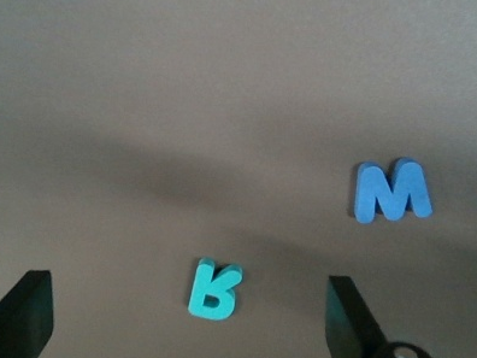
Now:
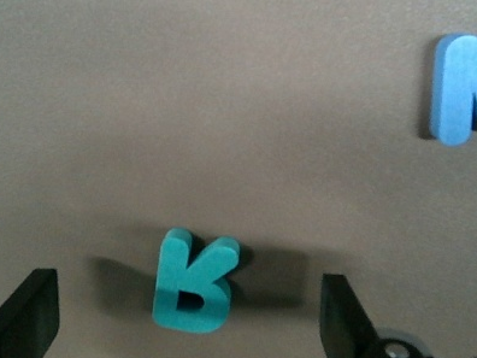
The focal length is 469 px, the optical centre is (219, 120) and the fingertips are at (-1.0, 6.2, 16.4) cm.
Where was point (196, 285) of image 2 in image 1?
[216, 292]
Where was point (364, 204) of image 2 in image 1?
[316, 250]
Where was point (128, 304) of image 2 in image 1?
[173, 300]
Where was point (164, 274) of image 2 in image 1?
[197, 284]
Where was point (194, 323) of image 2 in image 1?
[213, 314]
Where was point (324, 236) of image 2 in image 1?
[292, 267]
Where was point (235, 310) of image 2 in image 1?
[238, 307]
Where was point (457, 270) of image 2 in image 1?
[372, 289]
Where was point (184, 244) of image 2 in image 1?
[210, 267]
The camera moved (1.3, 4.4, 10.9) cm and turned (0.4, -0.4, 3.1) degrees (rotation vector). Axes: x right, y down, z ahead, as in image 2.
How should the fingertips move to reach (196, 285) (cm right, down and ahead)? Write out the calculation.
Match in image 1: (216, 292)
Lens distortion: small
Without the rotation = (216, 292) rotated by (-0.4, 0.4, -3.1) degrees = (229, 296)
Shift in x = 229 - 196 = 33 px
Pixels from centre = 229 - 219 = 10 px
Depth = (focal length × move right - pixels from centre × move ahead) / shift = (469 × 1.3 - 10 × 10.9) / 33 = (609.7 - 109) / 33 = 500.7 / 33 = 15.2 cm
Right of the camera = (x - centre x) × depth / focal length = (196 - 219) × 15.2 / 469 = -0.7 cm
Down from the camera = (y - centre y) × depth / focal length = (285 - 120) × 15.2 / 469 = 5.3 cm
Offset = (right, down, depth) - fingertips = (-0.7, 5.3, 15.2) - (-1.0, 6.2, 16.4) = (0.3, -0.9, -1.2) cm
If I closed now, would that point be between the fingertips? yes
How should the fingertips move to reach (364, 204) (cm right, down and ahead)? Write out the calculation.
Match in image 1: (316, 250)
Lens distortion: small
Without the rotation = (316, 250) rotated by (-0.4, 0.4, -3.1) degrees = (327, 248)
Shift in y = 248 - 204 = 44 px
Pixels from centre = 248 - 120 = 128 px
Depth = (focal length × move down - pixels from centre × move ahead) / shift = (469 × 4.4 - 128 × 10.9) / 44 = (2063.6 - 1395.2) / 44 = 668.4 / 44 = 15.2 cm
Right of the camera = (x - centre x) × depth / focal length = (364 - 219) × 15.2 / 469 = 4.7 cm
Down from the camera = (y - centre y) × depth / focal length = (204 - 120) × 15.2 / 469 = 2.7 cm
Offset = (right, down, depth) - fingertips = (4.7, 2.7, 15.2) - (-1.0, 6.2, 16.4) = (5.7, -3.5, -1.2) cm
If I closed now, would that point be between the fingertips? no
